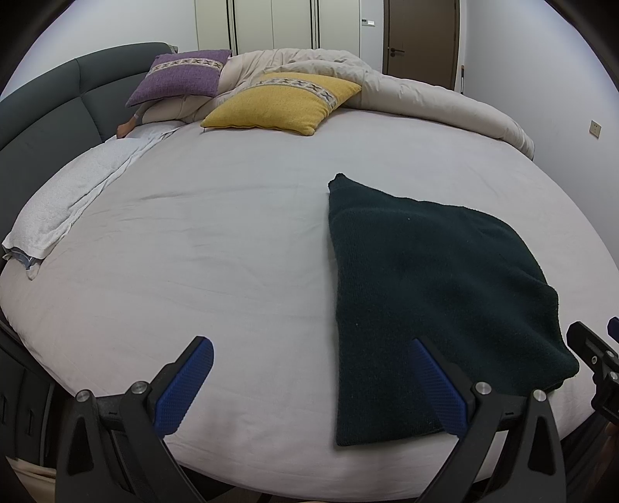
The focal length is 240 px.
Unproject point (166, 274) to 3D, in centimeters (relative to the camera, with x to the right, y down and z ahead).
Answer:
(-16.6, 0.8, 24.0)

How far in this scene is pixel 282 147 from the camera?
46.4 cm

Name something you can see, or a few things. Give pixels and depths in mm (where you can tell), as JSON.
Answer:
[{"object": "yellow cushion", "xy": [282, 103], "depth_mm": 523}, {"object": "grey headboard", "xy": [43, 116]}, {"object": "purple cushion", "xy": [180, 76]}, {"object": "bunched beige duvet", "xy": [426, 97], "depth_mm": 600}, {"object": "white towel", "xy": [74, 201]}, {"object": "dark green knitted garment", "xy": [437, 294], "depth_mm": 168}]

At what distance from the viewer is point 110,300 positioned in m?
0.214

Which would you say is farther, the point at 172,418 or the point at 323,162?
the point at 323,162

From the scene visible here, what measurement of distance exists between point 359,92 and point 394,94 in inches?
4.82

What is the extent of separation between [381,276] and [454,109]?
840mm

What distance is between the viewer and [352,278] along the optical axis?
18.1 cm

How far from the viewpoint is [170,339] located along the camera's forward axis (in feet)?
0.611

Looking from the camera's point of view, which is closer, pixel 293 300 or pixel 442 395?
pixel 442 395

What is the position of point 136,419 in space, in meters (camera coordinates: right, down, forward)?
(-0.053, 0.047, 0.047)

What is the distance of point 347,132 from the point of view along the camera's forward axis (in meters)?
0.528

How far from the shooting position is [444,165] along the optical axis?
415mm

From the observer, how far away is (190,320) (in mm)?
200

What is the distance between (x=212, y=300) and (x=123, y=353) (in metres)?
0.115

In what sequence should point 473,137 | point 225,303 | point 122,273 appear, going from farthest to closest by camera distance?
point 473,137, point 122,273, point 225,303

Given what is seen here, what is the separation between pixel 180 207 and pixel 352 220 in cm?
27.7

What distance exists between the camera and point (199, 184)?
0.379 meters
